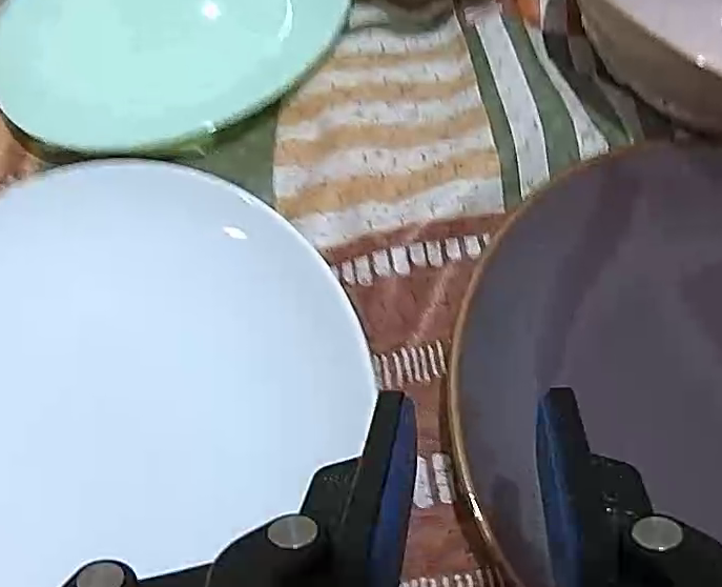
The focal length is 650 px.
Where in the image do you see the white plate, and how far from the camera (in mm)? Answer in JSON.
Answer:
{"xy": [105, 408], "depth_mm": 201}

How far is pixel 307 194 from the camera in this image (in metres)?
0.234

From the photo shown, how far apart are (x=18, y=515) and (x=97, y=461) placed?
3.5 centimetres

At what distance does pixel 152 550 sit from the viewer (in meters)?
0.177

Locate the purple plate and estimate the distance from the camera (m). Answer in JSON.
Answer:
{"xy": [704, 366], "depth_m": 0.183}

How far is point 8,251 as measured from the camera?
21.8 cm

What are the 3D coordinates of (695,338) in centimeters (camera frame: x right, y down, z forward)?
(10.6, 1.6, 18.8)

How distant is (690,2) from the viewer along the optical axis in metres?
0.256

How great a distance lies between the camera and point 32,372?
0.205 m

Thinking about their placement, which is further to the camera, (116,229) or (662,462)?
(116,229)

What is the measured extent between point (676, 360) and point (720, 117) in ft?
0.303

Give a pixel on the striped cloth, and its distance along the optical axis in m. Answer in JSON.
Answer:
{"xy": [399, 156], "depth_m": 0.234}

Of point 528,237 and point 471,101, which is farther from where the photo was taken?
point 471,101

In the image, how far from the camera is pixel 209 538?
0.178 meters

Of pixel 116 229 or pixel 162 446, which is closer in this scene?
pixel 162 446

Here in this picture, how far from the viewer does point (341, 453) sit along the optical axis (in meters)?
0.181

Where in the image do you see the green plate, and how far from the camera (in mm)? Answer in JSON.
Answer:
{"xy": [168, 24], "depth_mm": 290}

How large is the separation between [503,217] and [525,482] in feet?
0.308

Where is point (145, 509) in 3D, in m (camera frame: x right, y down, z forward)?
(-0.068, 0.066, 0.185)

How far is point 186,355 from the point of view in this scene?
0.207 metres

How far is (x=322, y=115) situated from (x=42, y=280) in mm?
126
